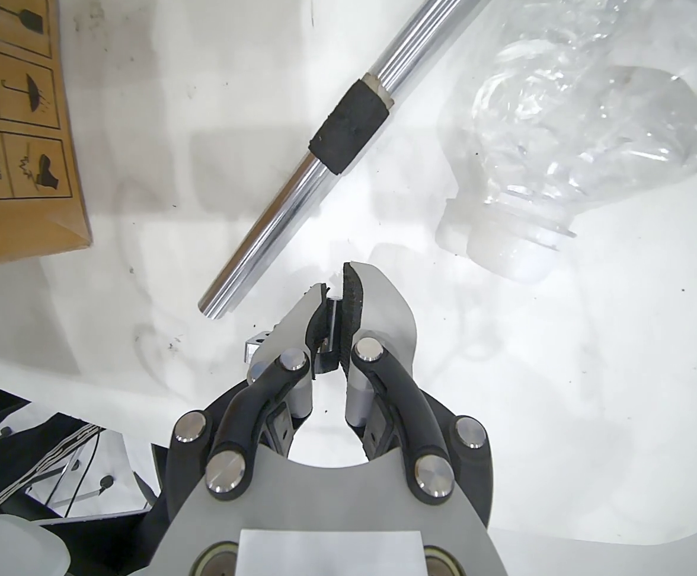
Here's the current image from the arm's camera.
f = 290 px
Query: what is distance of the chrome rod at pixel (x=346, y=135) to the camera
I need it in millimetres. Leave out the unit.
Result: 112
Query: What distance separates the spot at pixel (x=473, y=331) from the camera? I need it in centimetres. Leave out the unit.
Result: 14.6
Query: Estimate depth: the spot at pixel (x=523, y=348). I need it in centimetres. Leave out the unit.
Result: 14.5
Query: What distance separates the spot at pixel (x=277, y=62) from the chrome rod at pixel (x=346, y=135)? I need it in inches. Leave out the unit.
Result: 2.2
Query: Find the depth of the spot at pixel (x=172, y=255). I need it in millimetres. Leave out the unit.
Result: 166
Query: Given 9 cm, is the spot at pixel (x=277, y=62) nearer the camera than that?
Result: Nope.
